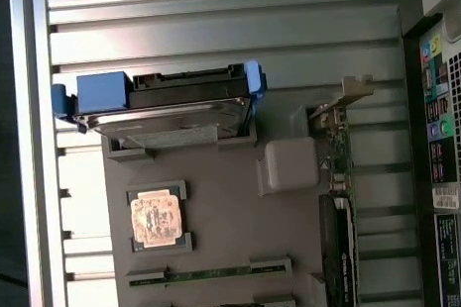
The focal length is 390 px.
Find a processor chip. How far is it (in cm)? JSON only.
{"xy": [157, 222], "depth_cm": 34.5}
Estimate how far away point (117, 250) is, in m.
0.360
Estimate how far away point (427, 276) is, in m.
0.344
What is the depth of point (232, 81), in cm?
21.3
